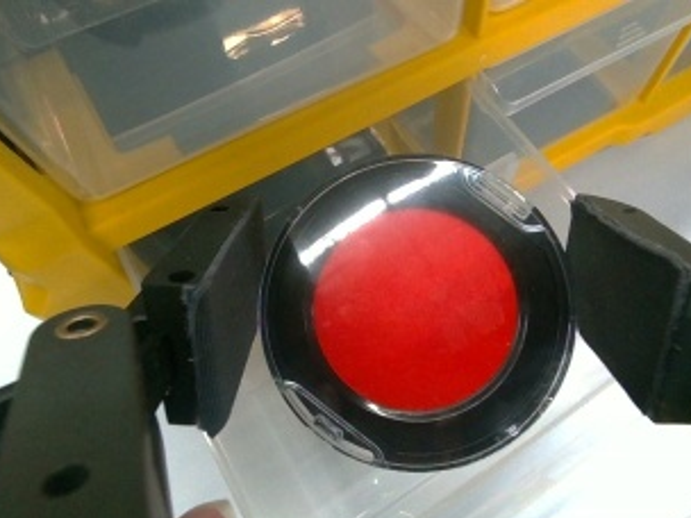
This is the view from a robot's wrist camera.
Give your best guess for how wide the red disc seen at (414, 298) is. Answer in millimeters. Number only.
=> 37
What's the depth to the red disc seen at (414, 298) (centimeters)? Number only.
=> 8.9
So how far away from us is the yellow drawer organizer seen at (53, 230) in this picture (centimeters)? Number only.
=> 10.9
